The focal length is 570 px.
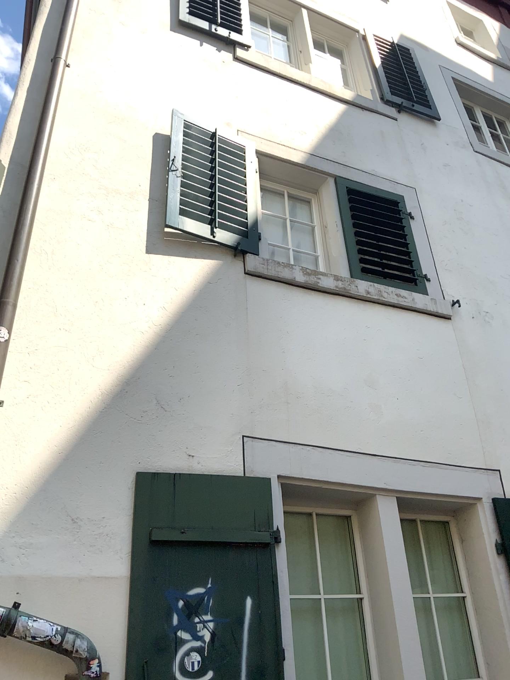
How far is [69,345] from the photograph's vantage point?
10.4 feet

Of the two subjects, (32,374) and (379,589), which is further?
(379,589)

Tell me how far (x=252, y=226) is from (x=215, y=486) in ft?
7.72

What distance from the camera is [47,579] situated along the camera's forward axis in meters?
2.59

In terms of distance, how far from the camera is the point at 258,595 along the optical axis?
2.90 metres

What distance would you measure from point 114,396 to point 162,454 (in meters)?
0.42

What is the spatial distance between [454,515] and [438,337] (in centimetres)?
135

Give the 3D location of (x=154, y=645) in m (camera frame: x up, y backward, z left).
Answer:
(-1.41, -2.60, 0.47)

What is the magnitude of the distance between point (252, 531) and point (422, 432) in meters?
1.52

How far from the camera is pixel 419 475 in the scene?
375 centimetres

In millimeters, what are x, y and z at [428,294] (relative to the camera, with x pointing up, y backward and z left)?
(364, -4773, -1442)

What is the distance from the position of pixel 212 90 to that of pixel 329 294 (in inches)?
85.4

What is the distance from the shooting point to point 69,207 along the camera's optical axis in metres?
3.64

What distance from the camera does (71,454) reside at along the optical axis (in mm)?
2893

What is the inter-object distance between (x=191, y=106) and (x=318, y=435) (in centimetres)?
294

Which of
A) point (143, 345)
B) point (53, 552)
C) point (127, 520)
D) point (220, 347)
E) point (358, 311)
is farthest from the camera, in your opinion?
point (358, 311)

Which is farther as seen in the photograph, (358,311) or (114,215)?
(358,311)

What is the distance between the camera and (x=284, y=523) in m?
3.53

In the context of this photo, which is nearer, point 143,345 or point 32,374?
point 32,374

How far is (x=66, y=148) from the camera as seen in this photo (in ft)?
12.7

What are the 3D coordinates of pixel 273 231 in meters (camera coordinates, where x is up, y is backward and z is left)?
(0.91, -4.81, -0.15)

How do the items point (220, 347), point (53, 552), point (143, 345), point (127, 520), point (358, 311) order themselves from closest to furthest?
1. point (53, 552)
2. point (127, 520)
3. point (143, 345)
4. point (220, 347)
5. point (358, 311)

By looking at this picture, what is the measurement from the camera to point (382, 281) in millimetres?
4766
